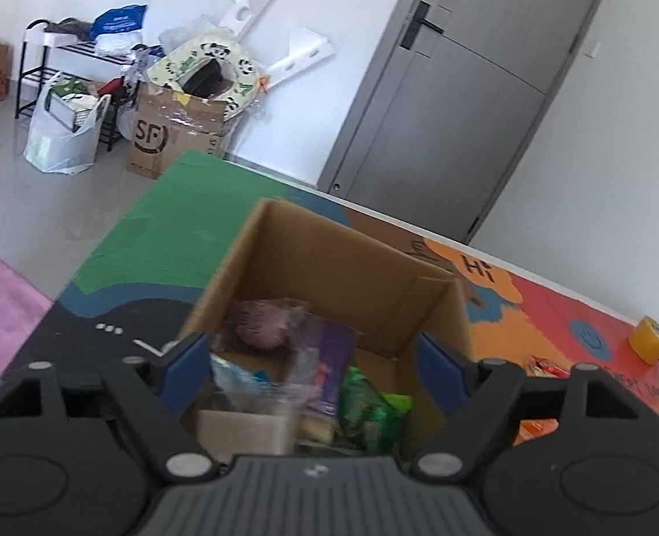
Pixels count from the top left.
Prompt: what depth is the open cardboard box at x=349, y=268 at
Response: Approx. 306 millimeters.

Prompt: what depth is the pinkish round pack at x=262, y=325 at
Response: Approx. 283 millimeters.

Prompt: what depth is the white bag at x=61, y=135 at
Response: Approx. 1369 millimeters.

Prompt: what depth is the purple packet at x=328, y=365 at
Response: Approx. 253 millimeters.

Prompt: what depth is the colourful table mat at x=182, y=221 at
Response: Approx. 395 millimeters.

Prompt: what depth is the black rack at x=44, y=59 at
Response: Approx. 1587 millimeters.

